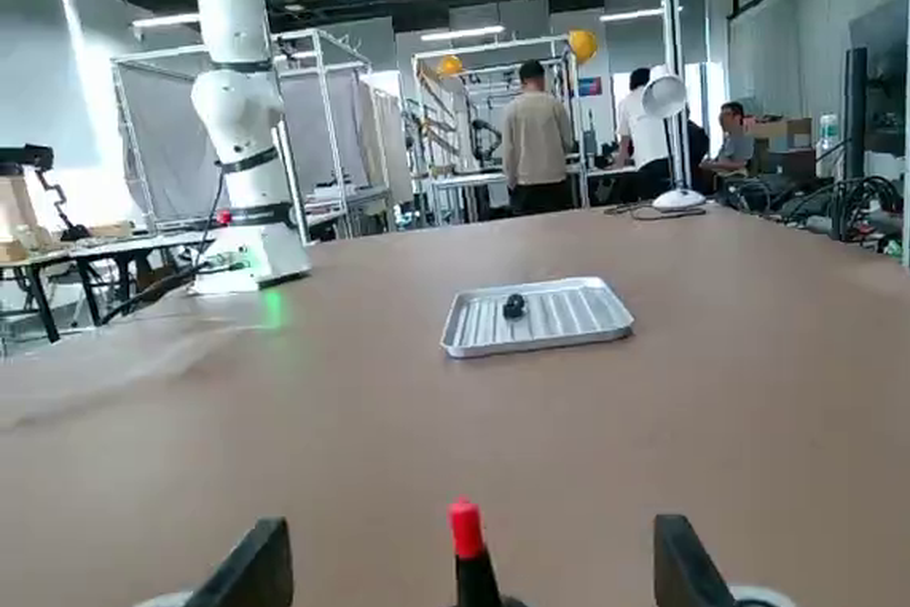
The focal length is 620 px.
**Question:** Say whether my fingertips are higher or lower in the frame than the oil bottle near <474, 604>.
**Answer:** higher

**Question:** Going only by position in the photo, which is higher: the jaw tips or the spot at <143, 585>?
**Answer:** the jaw tips

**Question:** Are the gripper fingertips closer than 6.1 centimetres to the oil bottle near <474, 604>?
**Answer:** yes

